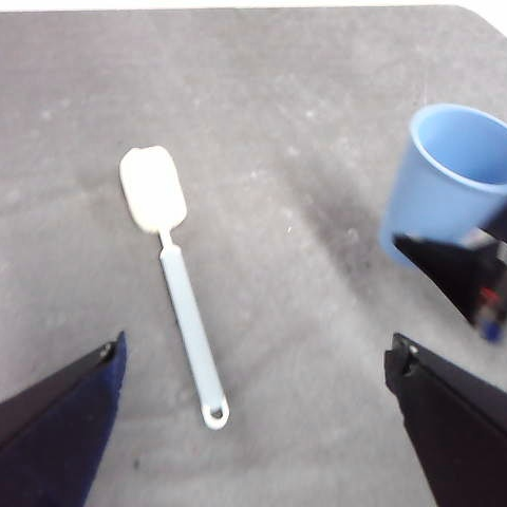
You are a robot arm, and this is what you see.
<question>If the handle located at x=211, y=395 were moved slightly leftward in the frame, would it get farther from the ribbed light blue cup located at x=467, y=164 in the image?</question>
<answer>yes</answer>
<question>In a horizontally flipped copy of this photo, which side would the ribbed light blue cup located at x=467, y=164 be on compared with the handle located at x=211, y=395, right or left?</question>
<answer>left</answer>
